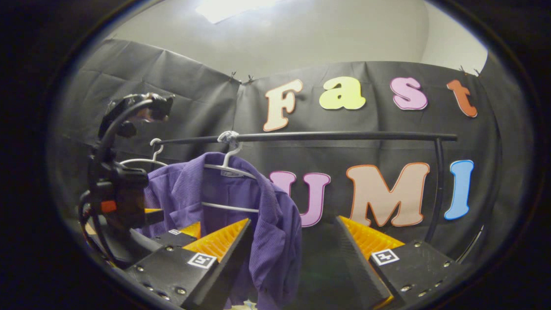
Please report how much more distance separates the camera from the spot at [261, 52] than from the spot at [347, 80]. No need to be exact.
0.33 m
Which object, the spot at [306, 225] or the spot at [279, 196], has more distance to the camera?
The spot at [306, 225]
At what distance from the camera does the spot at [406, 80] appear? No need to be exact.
0.51 m
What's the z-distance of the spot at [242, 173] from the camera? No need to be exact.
0.35 m
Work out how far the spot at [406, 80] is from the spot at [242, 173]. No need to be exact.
0.92 m
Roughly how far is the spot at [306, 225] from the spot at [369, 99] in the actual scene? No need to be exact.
0.74 m
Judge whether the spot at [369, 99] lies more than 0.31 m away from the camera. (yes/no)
Yes
